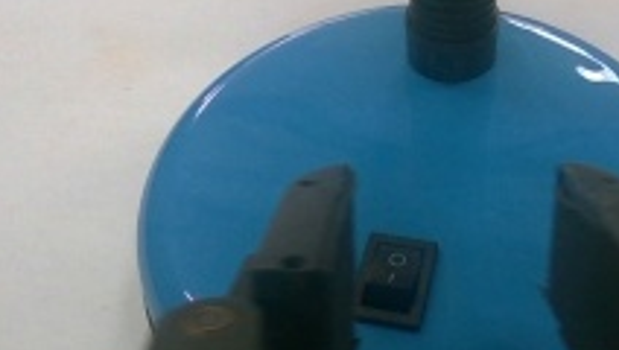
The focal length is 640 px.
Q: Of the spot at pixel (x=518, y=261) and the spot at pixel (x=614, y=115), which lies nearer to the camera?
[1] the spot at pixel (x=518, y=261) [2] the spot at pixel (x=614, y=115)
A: 1
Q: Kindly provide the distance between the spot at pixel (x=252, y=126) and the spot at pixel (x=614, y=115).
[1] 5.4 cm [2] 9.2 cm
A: 2
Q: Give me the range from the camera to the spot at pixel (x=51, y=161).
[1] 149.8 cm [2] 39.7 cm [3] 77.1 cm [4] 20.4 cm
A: 4
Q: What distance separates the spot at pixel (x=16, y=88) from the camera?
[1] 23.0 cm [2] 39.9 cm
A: 1
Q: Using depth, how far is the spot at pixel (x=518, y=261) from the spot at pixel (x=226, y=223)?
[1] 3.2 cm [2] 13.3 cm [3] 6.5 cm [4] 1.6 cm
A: 3
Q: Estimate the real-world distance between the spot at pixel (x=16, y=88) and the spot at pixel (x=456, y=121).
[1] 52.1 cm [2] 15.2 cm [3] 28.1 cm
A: 2
